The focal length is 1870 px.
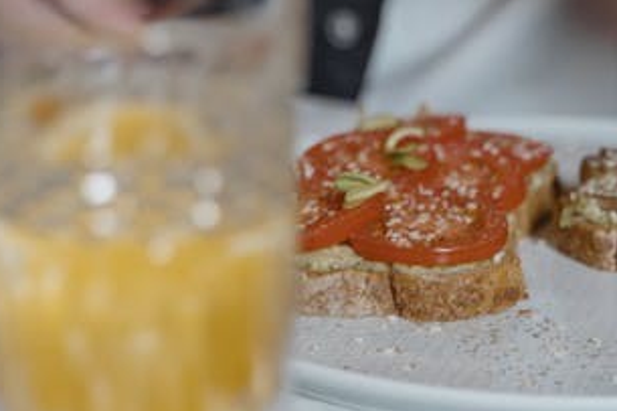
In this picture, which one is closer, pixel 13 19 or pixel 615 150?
pixel 13 19

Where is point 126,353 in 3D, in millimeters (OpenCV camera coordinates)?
(-56, 45, 570)

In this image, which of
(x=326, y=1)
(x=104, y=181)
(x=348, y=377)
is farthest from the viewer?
(x=326, y=1)

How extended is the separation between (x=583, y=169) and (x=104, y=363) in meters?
0.53

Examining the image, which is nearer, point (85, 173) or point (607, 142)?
point (85, 173)

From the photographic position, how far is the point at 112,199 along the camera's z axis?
1.85 feet

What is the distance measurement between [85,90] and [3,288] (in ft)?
0.22

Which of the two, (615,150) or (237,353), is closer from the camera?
(237,353)

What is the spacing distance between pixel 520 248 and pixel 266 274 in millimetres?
426

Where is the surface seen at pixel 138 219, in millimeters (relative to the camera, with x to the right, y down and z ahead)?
(-51, 4, 565)

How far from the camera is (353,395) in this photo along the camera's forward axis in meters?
0.80

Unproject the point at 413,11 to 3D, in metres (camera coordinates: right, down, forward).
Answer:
(0.10, -0.18, 1.74)

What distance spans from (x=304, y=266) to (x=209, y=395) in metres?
0.30

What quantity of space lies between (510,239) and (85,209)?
417 millimetres

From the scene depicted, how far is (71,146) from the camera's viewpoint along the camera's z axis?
57cm

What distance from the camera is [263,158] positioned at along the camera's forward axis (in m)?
0.58

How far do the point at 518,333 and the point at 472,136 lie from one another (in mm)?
197

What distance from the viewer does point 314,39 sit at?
1.62m

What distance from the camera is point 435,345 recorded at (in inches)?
33.8

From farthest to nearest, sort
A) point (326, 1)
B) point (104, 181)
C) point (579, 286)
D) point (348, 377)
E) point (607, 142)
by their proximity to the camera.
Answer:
point (326, 1) > point (607, 142) > point (579, 286) > point (348, 377) > point (104, 181)

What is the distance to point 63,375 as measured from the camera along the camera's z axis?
0.58 metres

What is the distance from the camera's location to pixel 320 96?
1606 mm

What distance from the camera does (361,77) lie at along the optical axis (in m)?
1.62
